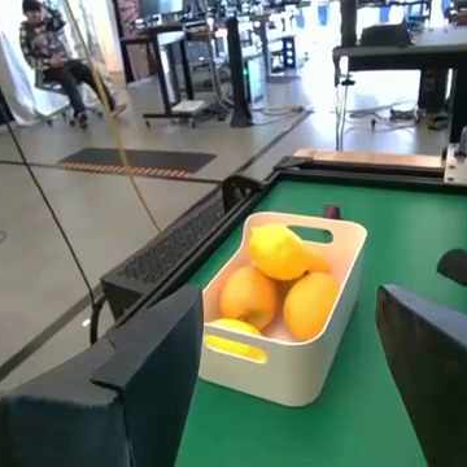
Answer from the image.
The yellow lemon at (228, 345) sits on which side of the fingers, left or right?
left

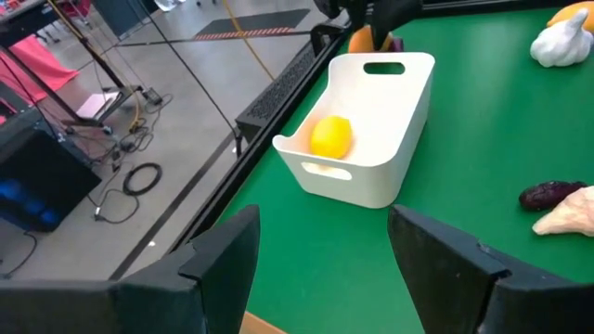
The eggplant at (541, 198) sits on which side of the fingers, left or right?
right

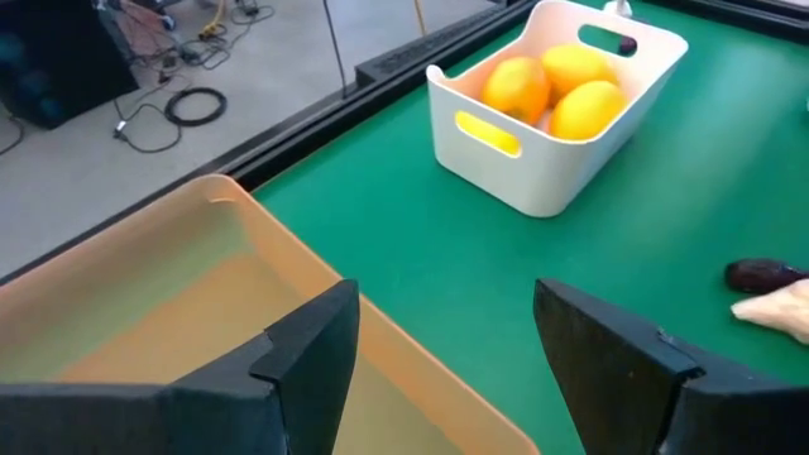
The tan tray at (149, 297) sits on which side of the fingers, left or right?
left

